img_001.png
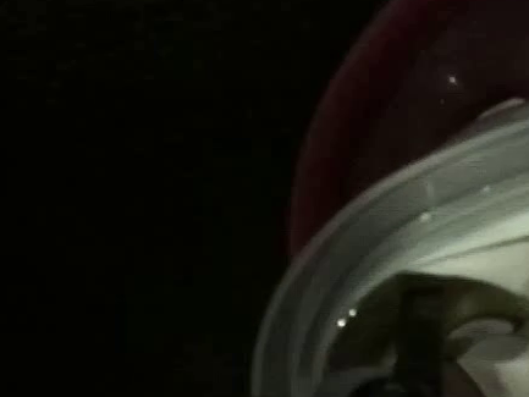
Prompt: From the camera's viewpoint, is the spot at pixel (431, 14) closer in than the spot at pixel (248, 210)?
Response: Yep.

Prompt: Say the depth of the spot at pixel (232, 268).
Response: The spot at pixel (232, 268) lies at roughly 26.9 cm from the camera.

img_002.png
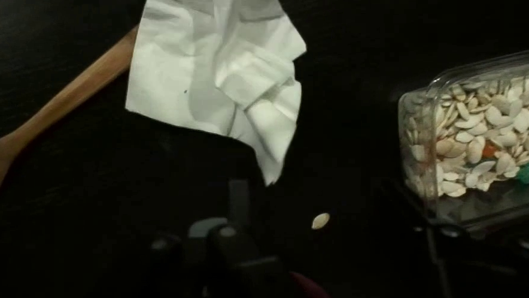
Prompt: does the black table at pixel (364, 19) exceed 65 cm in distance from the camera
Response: Nope.

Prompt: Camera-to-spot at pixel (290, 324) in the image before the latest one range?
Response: The depth at the spot at pixel (290, 324) in the image before the latest one is 16.6 cm.

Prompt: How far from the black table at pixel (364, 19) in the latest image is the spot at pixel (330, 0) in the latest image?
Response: Between the spot at pixel (330, 0) in the latest image and the black table at pixel (364, 19) in the latest image, the distance is 3.5 cm.

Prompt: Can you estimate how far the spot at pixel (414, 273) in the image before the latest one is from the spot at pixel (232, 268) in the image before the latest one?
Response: A string stretched from the spot at pixel (232, 268) in the image before the latest one to the spot at pixel (414, 273) in the image before the latest one would measure 11.6 cm.

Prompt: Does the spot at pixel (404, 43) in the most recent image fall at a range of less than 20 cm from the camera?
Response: Nope.

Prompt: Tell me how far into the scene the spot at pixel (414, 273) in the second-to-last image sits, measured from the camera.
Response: The spot at pixel (414, 273) in the second-to-last image sits 15.9 cm from the camera.

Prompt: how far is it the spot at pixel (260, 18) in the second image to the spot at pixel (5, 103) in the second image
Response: As the crow flies, the spot at pixel (260, 18) in the second image to the spot at pixel (5, 103) in the second image is 20.5 cm.

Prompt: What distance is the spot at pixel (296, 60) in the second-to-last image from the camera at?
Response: Seen from the camera, the spot at pixel (296, 60) in the second-to-last image lies at a depth of 24.2 cm.

